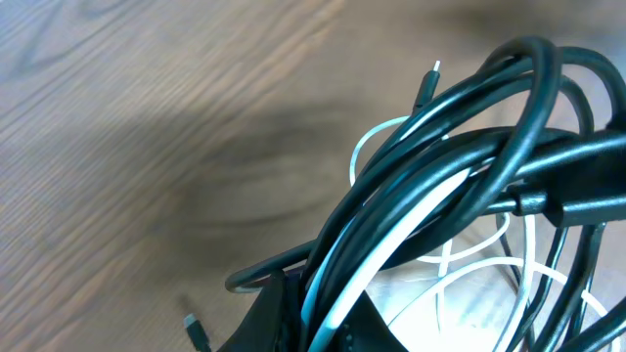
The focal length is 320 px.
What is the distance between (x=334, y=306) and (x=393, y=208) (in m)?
0.025

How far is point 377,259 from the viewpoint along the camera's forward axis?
68 millimetres

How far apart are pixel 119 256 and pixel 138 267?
0.021 meters

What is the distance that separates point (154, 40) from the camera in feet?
1.142

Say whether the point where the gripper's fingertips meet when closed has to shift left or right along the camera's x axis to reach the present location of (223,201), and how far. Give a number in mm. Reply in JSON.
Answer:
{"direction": "left", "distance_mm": 83}

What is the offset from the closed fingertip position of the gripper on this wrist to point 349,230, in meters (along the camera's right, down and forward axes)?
(0.009, -0.021, -0.019)

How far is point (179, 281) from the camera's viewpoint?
27.2 centimetres

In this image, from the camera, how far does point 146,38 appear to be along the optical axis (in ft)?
1.146

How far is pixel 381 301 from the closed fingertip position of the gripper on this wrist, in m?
0.188

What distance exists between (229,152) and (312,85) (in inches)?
4.20

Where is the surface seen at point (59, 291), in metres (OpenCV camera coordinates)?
(-0.223, 0.101, 0.274)

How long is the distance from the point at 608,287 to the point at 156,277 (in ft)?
1.236

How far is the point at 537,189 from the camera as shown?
76 millimetres

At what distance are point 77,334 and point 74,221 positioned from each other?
98 mm

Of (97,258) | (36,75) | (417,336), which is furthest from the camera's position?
(36,75)

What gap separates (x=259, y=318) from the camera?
0.221 ft

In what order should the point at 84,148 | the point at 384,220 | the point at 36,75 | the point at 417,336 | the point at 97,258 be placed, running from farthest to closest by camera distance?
the point at 36,75, the point at 84,148, the point at 97,258, the point at 417,336, the point at 384,220

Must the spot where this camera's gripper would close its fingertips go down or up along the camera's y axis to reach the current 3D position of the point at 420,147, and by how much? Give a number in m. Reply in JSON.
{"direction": "up", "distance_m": 0.041}

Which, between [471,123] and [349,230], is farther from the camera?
[471,123]

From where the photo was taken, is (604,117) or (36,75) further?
(36,75)

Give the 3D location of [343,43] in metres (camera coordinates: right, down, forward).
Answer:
(0.030, -0.141, 0.335)

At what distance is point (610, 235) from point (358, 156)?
0.223 meters

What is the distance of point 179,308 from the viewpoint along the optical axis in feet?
0.871

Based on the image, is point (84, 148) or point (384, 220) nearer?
point (384, 220)

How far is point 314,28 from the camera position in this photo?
343mm

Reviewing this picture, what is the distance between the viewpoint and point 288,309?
0.079 m

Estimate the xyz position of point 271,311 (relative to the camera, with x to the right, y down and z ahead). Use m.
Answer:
(-0.010, 0.030, 0.070)
